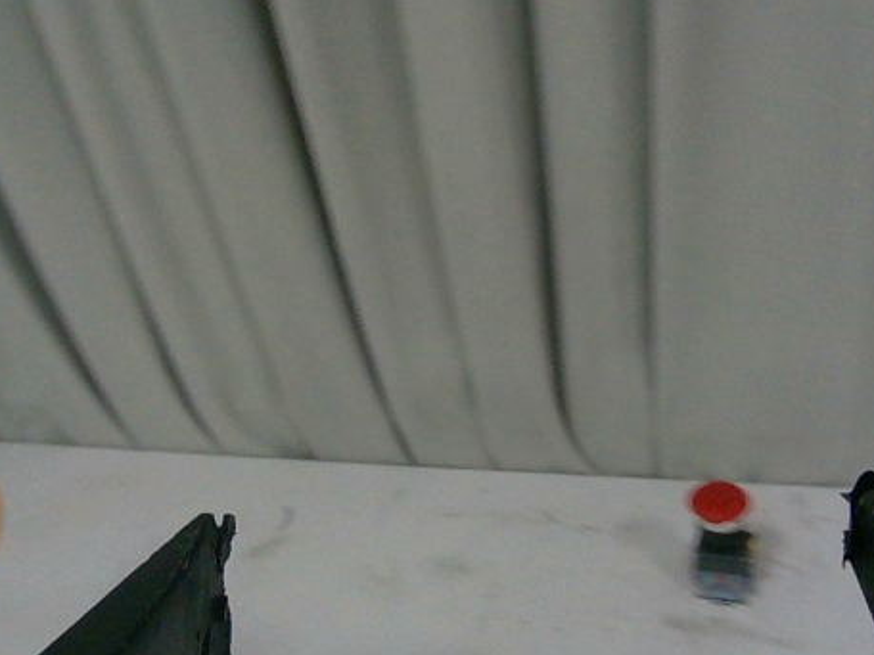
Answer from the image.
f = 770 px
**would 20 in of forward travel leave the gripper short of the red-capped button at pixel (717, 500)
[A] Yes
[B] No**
[B]

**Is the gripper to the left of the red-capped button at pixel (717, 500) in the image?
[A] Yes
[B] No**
[A]

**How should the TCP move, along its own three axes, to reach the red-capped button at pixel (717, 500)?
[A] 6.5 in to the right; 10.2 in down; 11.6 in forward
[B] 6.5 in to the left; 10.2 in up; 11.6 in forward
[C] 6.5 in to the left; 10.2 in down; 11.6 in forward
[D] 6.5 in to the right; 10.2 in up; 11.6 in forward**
[A]

